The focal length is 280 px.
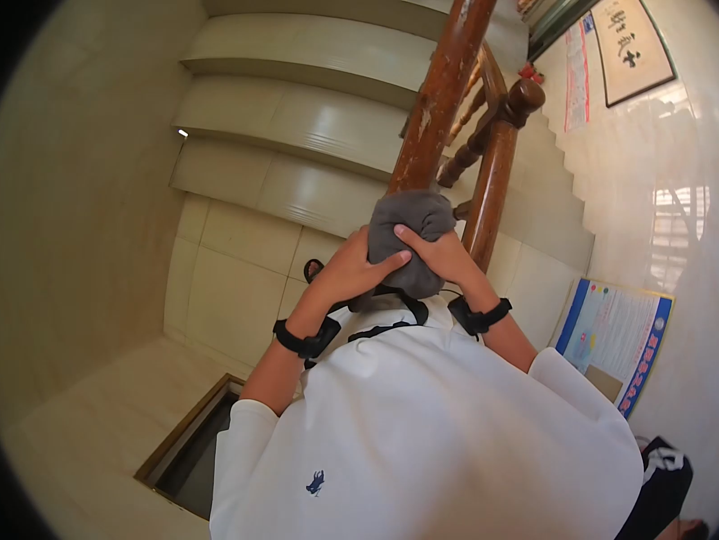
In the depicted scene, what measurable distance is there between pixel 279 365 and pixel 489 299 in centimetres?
31.6

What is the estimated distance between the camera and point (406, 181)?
0.492 metres

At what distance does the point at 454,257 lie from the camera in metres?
0.371

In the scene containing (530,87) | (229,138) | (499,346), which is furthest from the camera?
(229,138)

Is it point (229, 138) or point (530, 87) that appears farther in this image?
point (229, 138)

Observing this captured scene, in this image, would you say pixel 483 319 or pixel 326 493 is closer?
pixel 326 493

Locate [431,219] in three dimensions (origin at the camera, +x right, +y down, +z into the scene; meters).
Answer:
(0.100, -0.071, 0.372)

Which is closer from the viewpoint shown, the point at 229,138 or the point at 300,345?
the point at 300,345

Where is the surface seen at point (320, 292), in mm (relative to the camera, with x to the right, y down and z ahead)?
(-53, 31, 368)

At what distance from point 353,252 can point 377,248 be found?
0.118ft

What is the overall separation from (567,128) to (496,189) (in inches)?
81.86

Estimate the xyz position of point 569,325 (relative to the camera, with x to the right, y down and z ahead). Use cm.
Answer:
(127.7, 34.2, 131.0)

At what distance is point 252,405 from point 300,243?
3.628 feet

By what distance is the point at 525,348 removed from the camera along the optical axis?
353 mm

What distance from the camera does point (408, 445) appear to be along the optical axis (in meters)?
0.222

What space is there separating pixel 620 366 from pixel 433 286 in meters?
1.307

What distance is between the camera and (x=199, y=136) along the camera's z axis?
45.11 inches

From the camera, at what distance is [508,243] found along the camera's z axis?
1429 mm

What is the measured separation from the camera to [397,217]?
378mm

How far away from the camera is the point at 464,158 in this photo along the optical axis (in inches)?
37.02

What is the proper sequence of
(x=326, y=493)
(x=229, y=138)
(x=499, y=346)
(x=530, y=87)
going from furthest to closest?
(x=229, y=138) → (x=530, y=87) → (x=499, y=346) → (x=326, y=493)

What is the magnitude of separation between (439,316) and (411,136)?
0.338 meters

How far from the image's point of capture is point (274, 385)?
35.2cm
